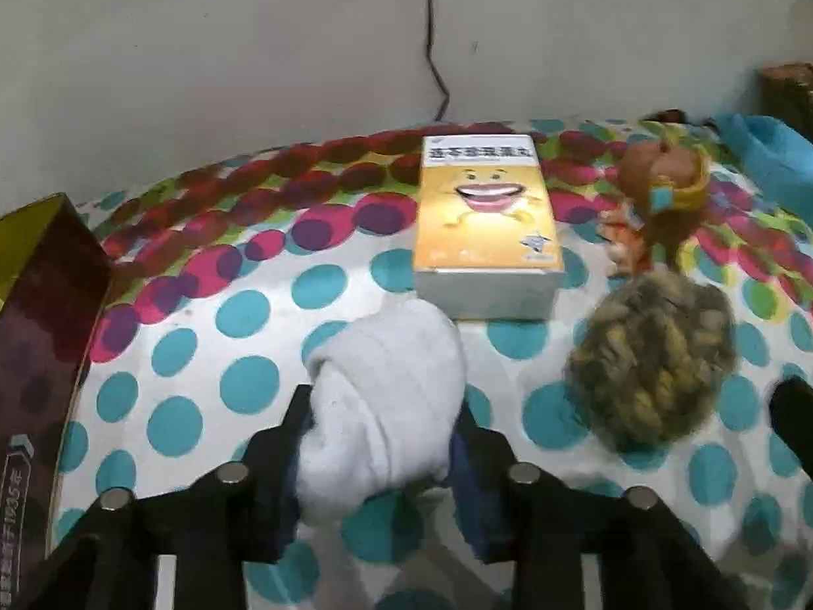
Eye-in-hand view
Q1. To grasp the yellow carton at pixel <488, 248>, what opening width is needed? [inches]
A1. 2.0 inches

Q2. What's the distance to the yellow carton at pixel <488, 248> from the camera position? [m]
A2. I'd say 0.131 meters.

